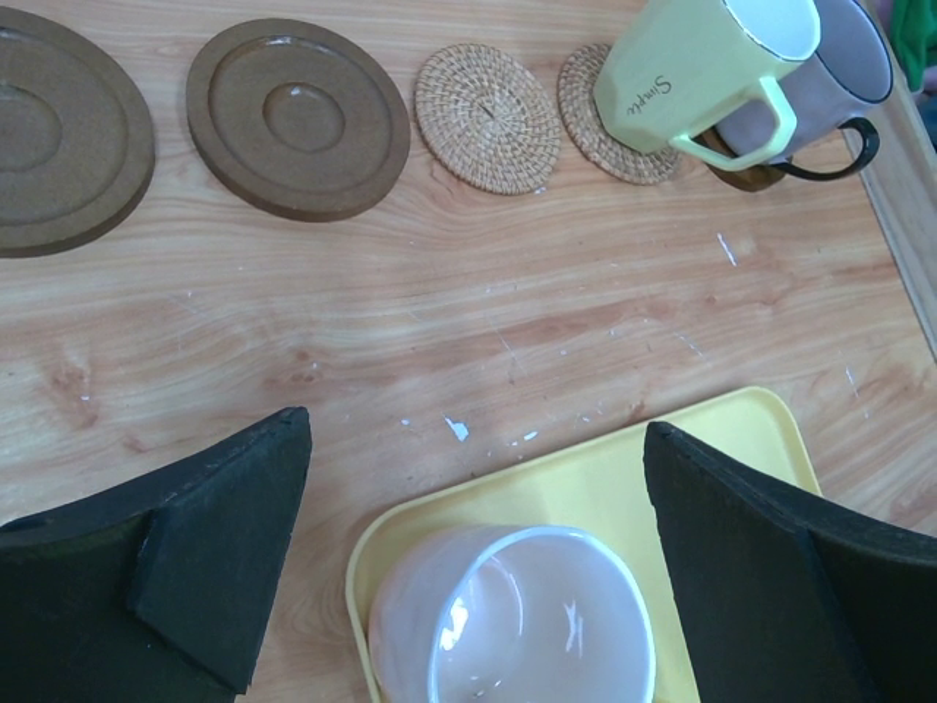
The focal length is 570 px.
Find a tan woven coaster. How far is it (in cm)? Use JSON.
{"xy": [486, 116], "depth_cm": 34.2}
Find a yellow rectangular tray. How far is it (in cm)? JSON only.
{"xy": [587, 486], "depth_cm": 31.2}
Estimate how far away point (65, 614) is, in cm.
6.2
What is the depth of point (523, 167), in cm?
34.4
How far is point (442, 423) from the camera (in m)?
0.289
